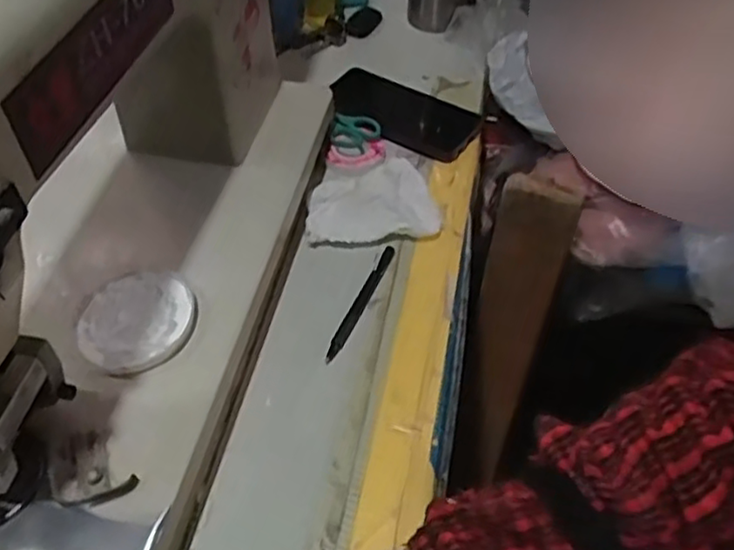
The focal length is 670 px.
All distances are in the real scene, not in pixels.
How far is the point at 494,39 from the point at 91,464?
66.3 centimetres

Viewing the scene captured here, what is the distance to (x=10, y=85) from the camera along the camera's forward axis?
0.287m

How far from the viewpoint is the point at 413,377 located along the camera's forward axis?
0.507 meters

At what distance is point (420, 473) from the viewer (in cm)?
45.4

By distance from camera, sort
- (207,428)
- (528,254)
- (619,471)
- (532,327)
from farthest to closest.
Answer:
(532,327) → (528,254) → (207,428) → (619,471)

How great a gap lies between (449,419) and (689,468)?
193 mm

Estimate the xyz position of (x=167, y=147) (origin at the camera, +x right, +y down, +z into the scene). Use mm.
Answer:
(-174, -111, 573)

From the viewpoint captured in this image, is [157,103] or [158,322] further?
[157,103]

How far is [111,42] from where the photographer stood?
1.172ft

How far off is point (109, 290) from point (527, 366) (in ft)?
1.795

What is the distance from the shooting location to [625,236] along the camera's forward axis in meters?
0.690

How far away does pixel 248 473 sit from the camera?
45.4cm

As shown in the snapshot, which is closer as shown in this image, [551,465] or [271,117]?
[551,465]

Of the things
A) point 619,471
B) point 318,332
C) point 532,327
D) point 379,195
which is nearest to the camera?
point 619,471

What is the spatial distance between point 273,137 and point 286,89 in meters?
0.054

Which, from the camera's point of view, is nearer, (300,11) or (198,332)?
(198,332)

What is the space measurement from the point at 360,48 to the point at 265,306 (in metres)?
0.441

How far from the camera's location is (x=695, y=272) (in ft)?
2.168

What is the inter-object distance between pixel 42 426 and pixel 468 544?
27.3 centimetres

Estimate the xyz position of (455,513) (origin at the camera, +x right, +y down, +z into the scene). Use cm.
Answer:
(4.4, 11.8, 33.2)

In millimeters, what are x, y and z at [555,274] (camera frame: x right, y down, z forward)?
(207, -1, 747)

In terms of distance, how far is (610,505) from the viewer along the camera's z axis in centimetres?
32.0

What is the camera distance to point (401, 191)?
61.4 centimetres
